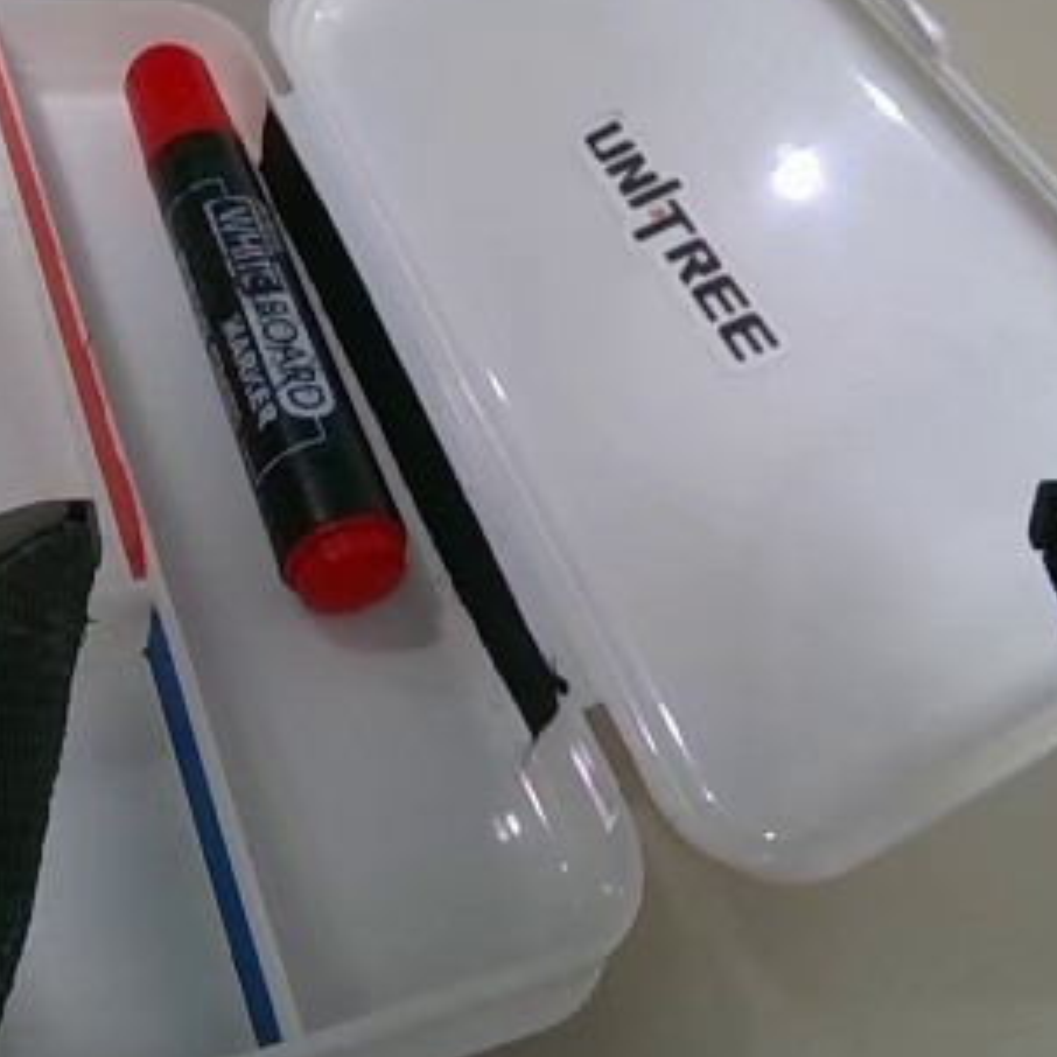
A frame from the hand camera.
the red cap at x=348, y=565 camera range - 194 mm
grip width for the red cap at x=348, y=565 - 17 mm
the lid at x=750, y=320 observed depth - 190 mm
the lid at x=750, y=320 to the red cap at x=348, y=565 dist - 65 mm
